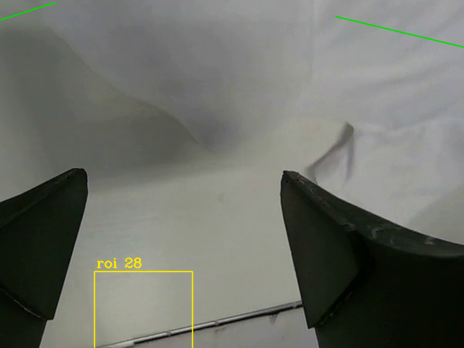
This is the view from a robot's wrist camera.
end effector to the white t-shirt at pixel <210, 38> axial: 70 mm
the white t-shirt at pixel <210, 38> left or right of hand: right
